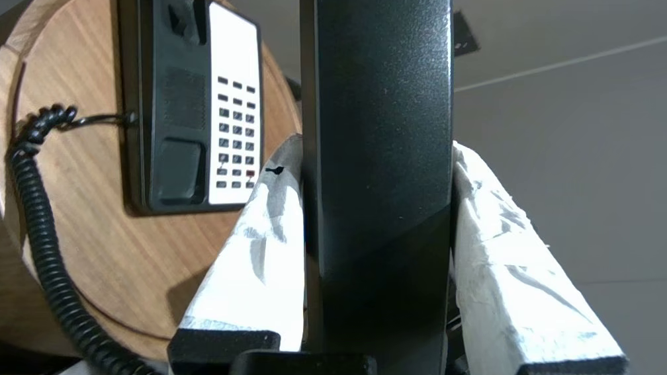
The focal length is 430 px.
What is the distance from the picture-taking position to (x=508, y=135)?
1024 mm

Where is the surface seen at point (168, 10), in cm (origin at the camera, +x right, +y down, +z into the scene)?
(-15.0, -16.1, 38.6)

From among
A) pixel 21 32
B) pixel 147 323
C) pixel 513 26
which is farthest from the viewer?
pixel 513 26

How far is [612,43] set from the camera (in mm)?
927

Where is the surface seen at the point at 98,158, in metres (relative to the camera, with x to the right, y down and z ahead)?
(-0.197, -0.024, 0.359)

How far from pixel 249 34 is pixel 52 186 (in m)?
0.25

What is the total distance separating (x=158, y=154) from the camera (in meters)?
0.36

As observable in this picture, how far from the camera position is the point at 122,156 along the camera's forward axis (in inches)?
14.82

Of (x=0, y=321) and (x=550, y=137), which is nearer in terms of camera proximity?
(x=0, y=321)

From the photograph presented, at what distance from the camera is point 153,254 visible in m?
0.40

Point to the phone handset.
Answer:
(380, 147)

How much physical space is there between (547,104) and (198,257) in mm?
882

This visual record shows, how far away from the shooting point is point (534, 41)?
900mm

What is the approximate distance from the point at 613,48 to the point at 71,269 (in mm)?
1093

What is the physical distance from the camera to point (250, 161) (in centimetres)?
46.2

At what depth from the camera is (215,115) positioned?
41.7cm

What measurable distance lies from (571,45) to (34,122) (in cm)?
99.7

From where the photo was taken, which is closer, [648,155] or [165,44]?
[165,44]
